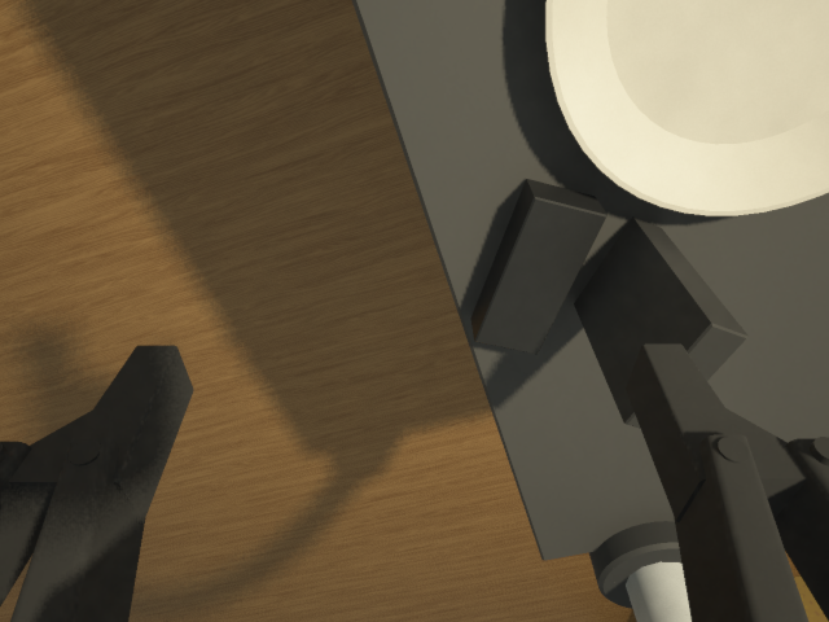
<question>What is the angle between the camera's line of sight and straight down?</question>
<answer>35 degrees</answer>
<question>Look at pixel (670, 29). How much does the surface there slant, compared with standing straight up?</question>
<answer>90 degrees</answer>
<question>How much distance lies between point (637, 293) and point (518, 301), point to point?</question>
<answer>5.4 cm</answer>
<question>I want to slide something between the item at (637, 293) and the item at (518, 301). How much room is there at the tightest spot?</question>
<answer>1.6 cm</answer>
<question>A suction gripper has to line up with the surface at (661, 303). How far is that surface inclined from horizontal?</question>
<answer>90 degrees</answer>
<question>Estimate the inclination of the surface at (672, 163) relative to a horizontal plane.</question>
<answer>33 degrees</answer>
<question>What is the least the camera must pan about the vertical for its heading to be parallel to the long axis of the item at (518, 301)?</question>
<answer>16 degrees</answer>
